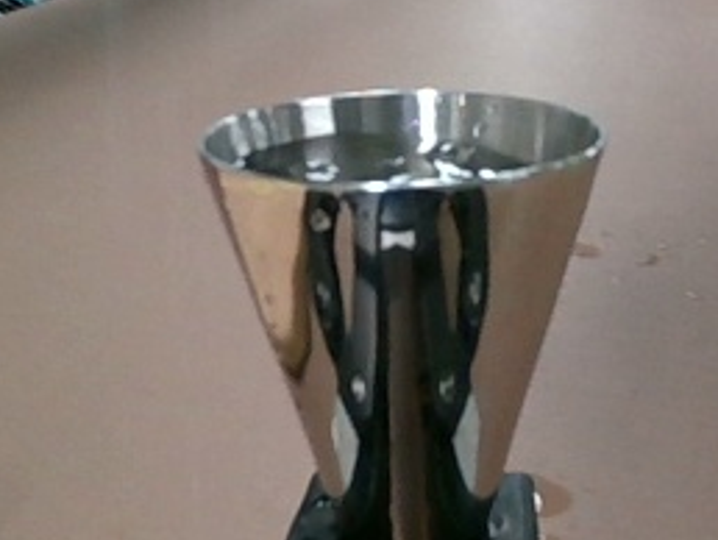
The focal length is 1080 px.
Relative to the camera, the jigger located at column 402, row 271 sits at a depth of 10.3 cm.
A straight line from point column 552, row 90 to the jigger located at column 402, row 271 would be 57.9 cm long.
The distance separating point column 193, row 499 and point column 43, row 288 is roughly 13.5 cm.
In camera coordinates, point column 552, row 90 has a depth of 65.9 cm.
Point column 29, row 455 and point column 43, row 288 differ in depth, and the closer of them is point column 29, row 455.
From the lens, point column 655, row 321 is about 39.3 cm away.
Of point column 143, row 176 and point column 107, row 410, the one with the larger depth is point column 143, row 176.
